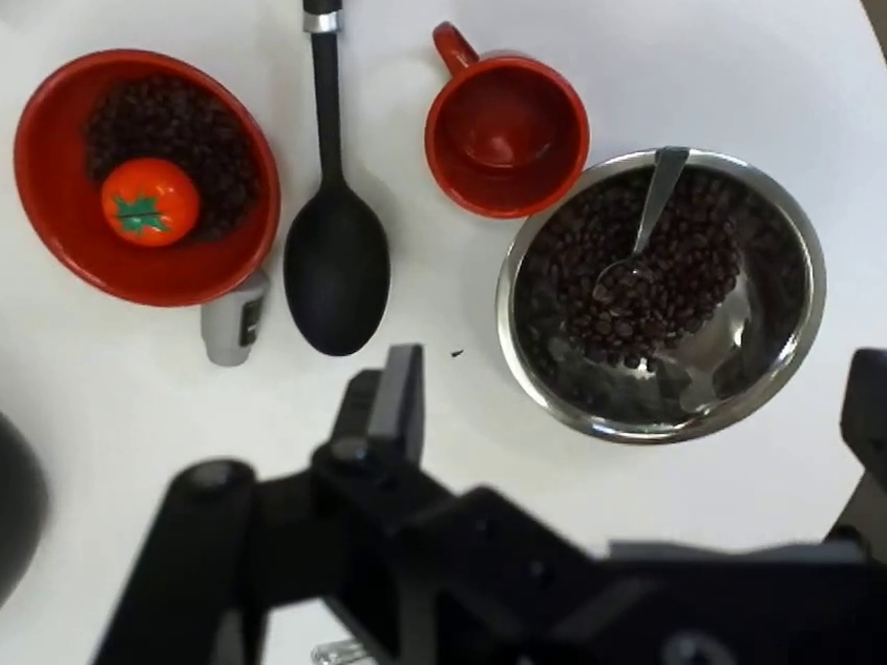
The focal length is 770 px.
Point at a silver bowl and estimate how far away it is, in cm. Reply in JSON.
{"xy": [708, 382], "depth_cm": 52.7}
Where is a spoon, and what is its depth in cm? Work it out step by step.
Location: (670, 157)
Endpoints: (621, 283), (685, 147)
Size in the image = √((685 − 621)² + (283 − 147)²) = 150 px
Physical size ≈ 10.1 cm
Distance from the camera = focal length × physical size / size in the image = 770 × 10.1 / 150 = 51.8 cm
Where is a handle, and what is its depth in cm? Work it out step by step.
Location: (460, 57)
Endpoints: (441, 24), (466, 69)
Size in the image = √((466 − 441)² + (69 − 24)²) = 51 px
Physical size ≈ 3.1 cm
Distance from the camera = focal length × physical size / size in the image = 770 × 3.1 / 51 = 46.8 cm
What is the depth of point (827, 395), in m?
0.581
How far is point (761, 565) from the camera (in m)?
0.096
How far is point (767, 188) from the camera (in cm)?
47.6
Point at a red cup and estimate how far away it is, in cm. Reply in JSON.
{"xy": [507, 122], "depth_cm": 50.5}
